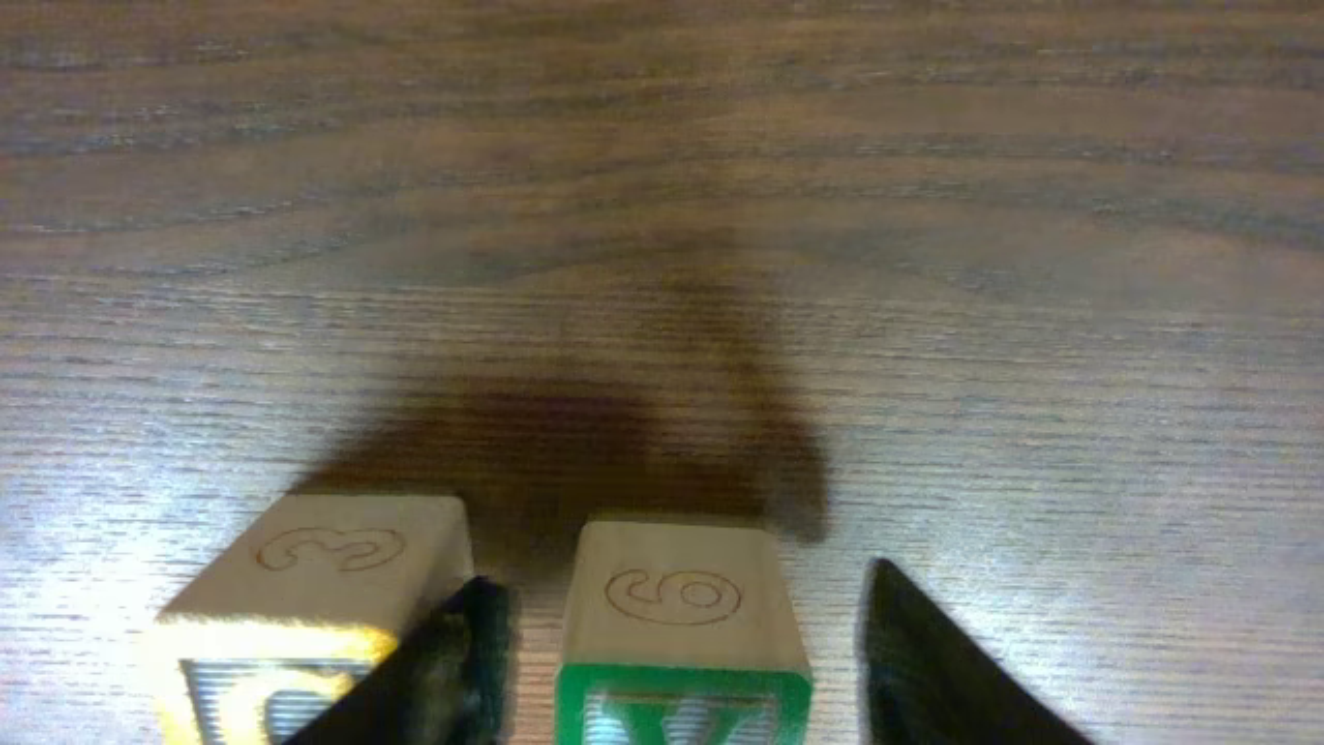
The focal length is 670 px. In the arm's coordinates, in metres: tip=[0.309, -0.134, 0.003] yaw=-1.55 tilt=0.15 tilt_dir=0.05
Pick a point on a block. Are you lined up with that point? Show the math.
Block: pixel (278, 630)
Going straight down, the gripper lands at: (656, 611)
Error right in the picture ≈ -0.044 m
Error up in the picture ≈ 0.008 m (as if seen from straight overhead; perspective puts the point's pixel below the landing spot)
Picture right, in the arm's axes = (cos(yaw), sin(yaw)) = (cos(-1.55), sin(-1.55)) = (0.021, -1.000)
Picture up, in the arm's axes = (-sin(yaw), cos(yaw)) = (1.000, 0.021)
Move = error right × picture right + error up × picture up = -0.044 × (0.021, -1.000) + 0.008 × (1.000, 0.021) = (0.007, 0.044) m
New position = tip + move = (0.309, -0.134) + (0.007, 0.044) = (0.316, -0.090) m
Length of the move = √(0.007² + 0.044²) = 0.045 m
Lined up (within 0.02 m)? 0.045 ≥ 0.02, so no
